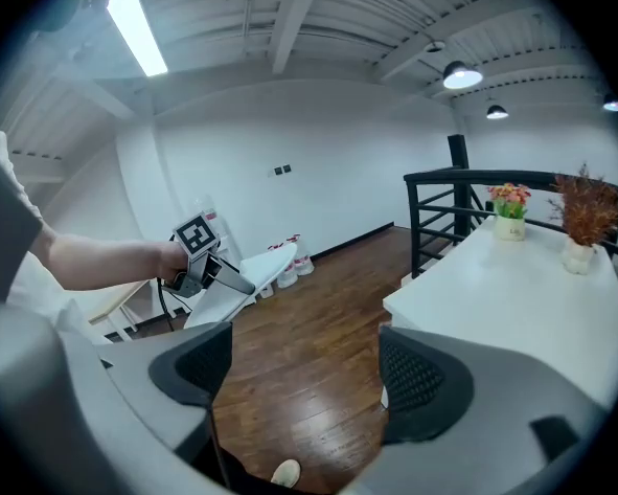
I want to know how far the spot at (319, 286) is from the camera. ~6.2 ft
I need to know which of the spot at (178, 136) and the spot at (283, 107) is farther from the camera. The spot at (283, 107)
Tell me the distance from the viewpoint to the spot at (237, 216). ~6.6 ft
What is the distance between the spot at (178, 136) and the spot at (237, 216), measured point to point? ~4.7 ft
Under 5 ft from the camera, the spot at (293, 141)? No
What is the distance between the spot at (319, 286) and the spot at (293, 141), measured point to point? ~6.6 ft
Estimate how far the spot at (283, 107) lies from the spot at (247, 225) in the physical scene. ~6.0 ft
